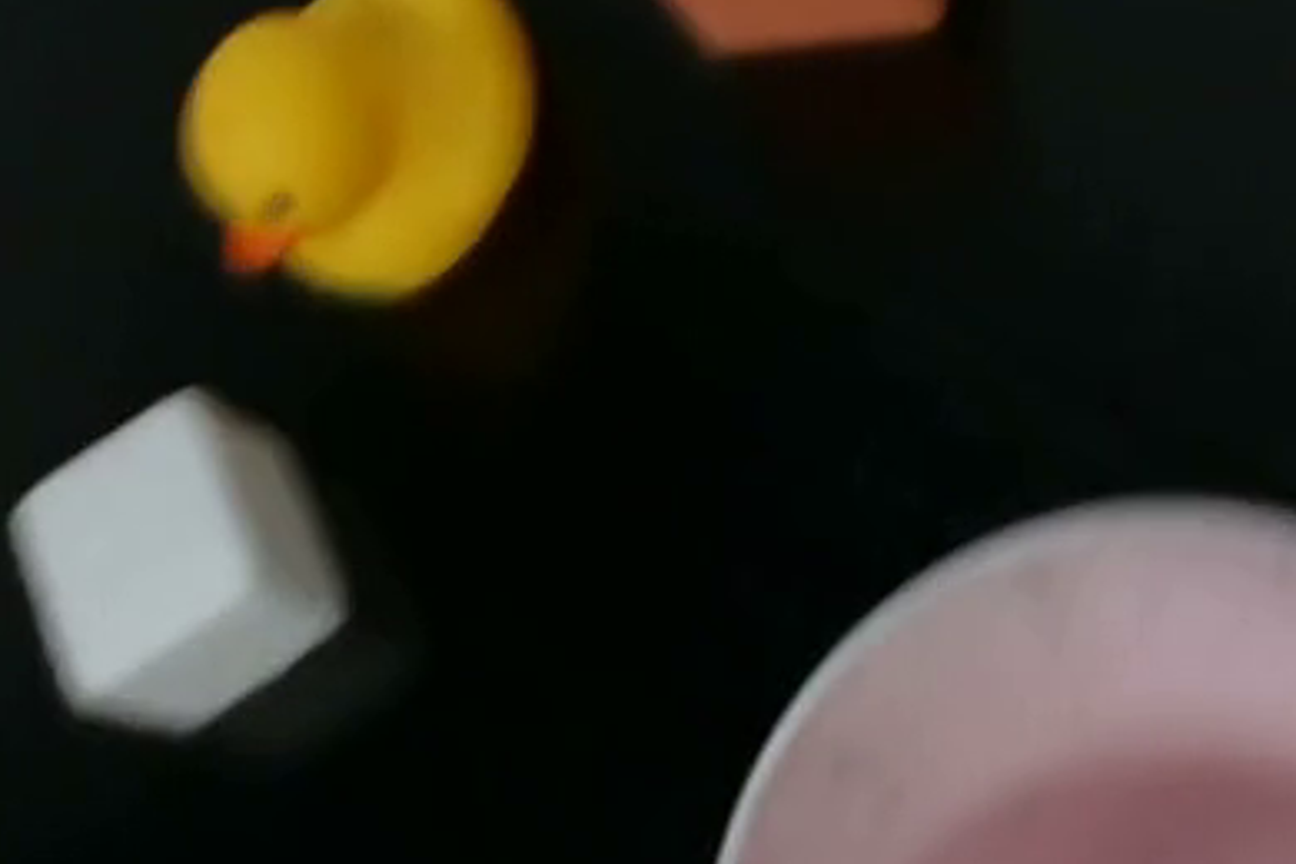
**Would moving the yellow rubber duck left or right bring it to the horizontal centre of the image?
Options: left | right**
right

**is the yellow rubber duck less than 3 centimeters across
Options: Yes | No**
No

